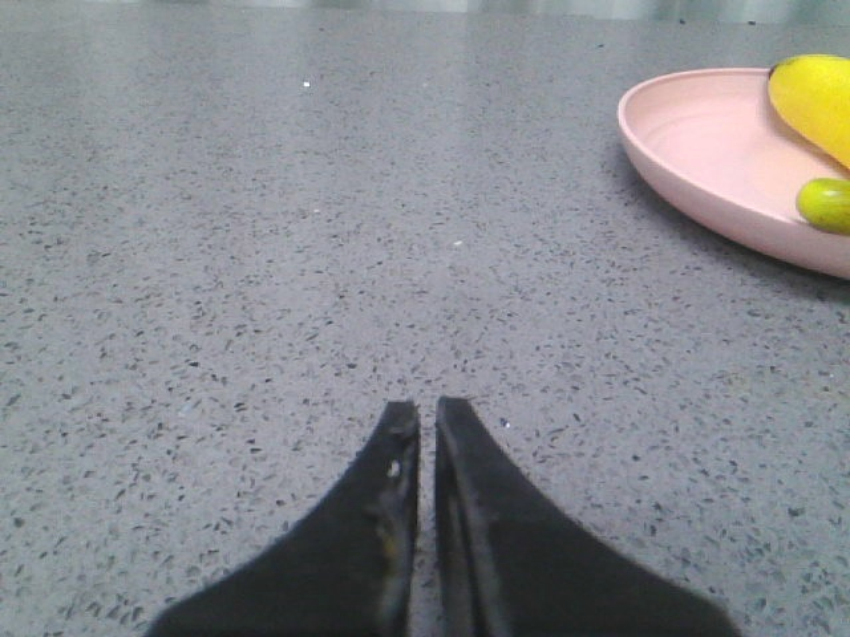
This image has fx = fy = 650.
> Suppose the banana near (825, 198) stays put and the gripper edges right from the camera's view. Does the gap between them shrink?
yes
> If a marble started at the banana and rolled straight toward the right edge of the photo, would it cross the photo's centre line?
no
